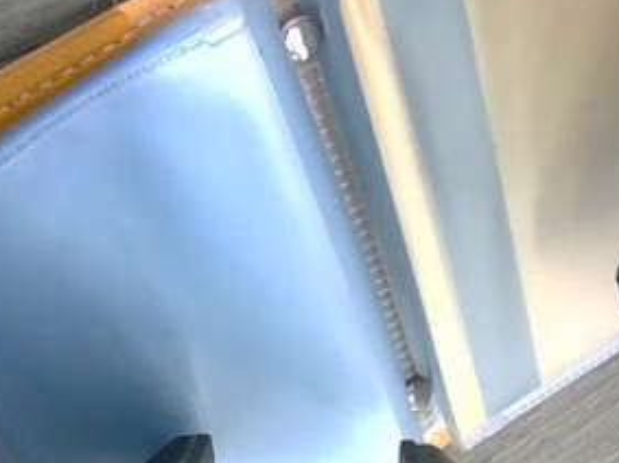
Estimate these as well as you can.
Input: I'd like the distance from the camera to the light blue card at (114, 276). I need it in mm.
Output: 130
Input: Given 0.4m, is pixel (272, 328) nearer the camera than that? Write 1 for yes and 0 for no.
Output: 1
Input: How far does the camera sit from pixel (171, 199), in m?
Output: 0.130
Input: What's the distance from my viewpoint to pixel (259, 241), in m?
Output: 0.140
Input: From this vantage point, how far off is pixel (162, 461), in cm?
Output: 12.8
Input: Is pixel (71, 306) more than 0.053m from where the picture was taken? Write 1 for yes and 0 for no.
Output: 1
